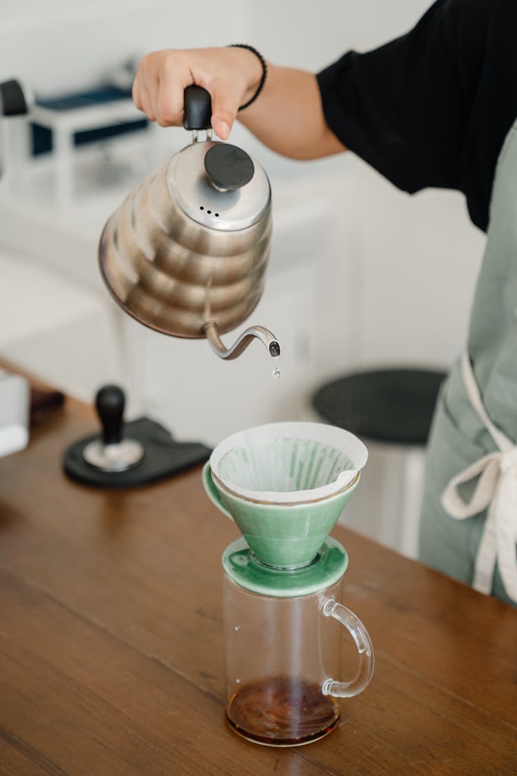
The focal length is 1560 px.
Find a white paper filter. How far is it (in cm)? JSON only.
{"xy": [289, 461], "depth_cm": 121.8}
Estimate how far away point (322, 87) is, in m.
1.623
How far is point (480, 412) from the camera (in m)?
1.527
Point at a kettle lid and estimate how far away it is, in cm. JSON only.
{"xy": [218, 185], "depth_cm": 125.1}
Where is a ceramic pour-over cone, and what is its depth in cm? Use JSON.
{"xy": [285, 486], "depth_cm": 122.3}
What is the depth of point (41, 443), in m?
1.700
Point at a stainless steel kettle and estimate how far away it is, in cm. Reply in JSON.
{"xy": [194, 240], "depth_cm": 127.2}
